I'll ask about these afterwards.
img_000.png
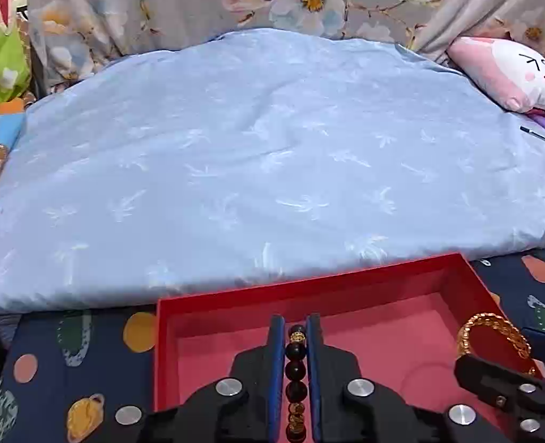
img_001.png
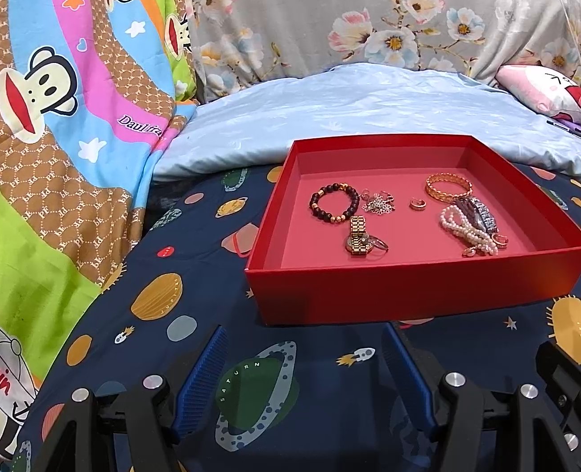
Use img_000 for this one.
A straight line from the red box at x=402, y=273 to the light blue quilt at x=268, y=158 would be 0.208 m long.
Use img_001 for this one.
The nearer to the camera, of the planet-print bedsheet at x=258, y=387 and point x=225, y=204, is the planet-print bedsheet at x=258, y=387.
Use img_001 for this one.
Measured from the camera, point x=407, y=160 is 0.323 m away.
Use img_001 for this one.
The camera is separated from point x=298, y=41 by 0.896 m.
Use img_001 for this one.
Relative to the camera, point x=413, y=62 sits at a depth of 0.878 m.
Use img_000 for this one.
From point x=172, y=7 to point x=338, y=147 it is 0.710 m.
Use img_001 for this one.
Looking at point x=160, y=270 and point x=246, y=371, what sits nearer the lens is point x=246, y=371.
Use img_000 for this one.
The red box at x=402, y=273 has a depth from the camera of 0.241 m.
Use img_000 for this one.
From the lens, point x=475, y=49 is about 0.740 m away.
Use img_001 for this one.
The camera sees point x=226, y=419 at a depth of 0.123 m.
